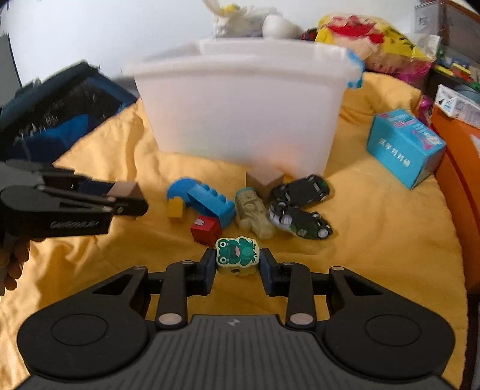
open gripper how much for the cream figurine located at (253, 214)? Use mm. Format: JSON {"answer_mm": 30}
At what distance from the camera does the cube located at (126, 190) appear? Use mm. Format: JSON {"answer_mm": 195}
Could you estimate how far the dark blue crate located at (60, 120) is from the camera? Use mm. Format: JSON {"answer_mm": 508}
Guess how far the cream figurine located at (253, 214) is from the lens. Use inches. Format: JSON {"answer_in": 8.0}
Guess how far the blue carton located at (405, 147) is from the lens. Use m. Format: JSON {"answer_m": 0.225}
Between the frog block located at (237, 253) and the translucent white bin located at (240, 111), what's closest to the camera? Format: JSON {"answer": "frog block"}
